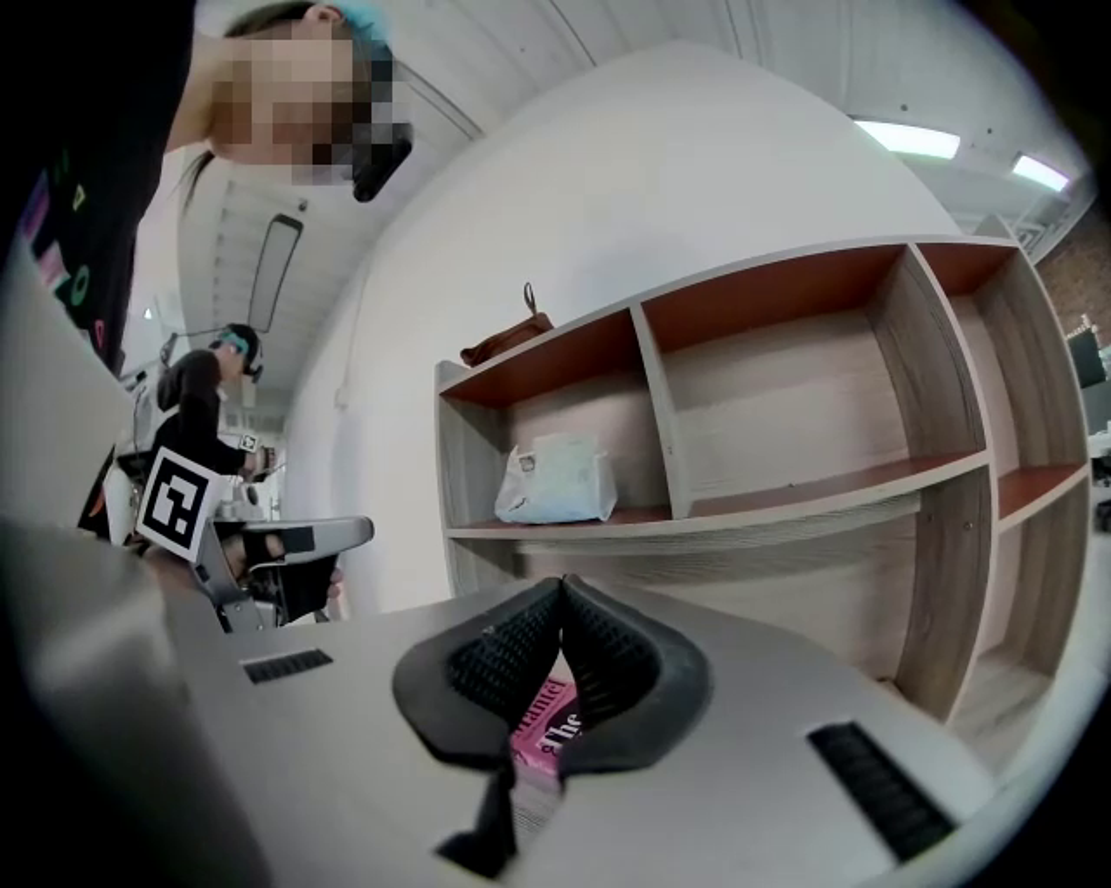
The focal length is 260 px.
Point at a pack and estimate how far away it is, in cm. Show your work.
Pixel: (552, 481)
Edge pixels: (556, 434), (556, 522)
Apparent size = 522 - 434 = 88 px
True size ≈ 9.7 cm
Depth = focal length * true size / apparent size = 260 * 9.7 / 88 = 28.7 cm
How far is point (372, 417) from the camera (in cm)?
84.1
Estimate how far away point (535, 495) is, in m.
0.281
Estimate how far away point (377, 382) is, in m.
0.844
